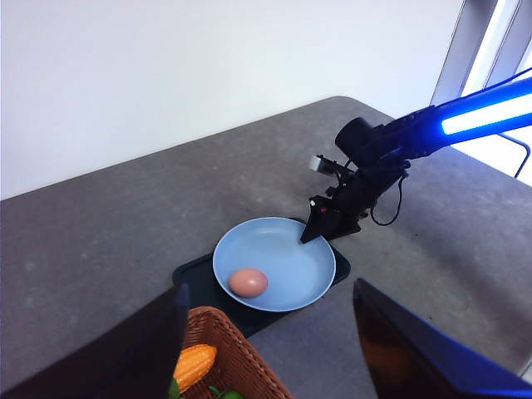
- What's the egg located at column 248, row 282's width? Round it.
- approximately 0.06 m
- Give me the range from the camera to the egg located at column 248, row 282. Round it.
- approximately 0.57 m
